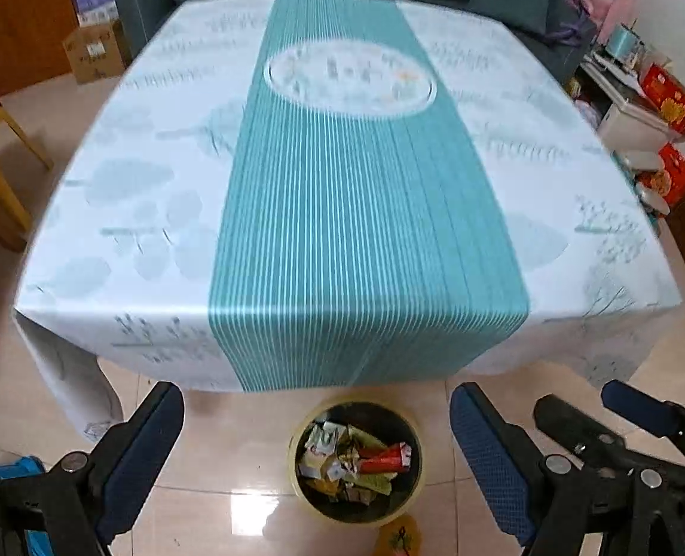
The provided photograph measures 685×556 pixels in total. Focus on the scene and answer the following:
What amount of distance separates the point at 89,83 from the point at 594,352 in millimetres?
2314

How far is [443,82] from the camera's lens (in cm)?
40.4

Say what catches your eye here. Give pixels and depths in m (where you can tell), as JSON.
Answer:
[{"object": "table", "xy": [344, 183], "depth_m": 0.293}, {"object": "round bin", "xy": [354, 518]}]

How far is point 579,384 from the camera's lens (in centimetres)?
91.0

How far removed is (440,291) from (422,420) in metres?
0.692

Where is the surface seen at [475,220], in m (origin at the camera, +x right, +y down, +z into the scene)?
(0.110, -0.048, 0.290)

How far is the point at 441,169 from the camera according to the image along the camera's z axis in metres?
0.316

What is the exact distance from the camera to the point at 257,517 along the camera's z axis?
0.689 meters

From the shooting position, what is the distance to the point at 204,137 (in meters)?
0.309

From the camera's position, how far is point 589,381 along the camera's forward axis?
42.2cm

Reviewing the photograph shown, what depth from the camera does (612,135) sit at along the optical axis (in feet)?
4.182

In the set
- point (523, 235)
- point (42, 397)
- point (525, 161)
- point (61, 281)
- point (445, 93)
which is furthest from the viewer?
point (42, 397)

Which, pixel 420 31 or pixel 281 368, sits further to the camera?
pixel 420 31

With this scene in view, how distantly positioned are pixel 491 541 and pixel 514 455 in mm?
935

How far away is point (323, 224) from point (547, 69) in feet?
5.381

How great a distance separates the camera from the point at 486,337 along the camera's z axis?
0.278m

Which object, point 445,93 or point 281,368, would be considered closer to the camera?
point 281,368

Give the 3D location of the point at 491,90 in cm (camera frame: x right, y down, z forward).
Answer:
(20.1, -24.7, 41.4)
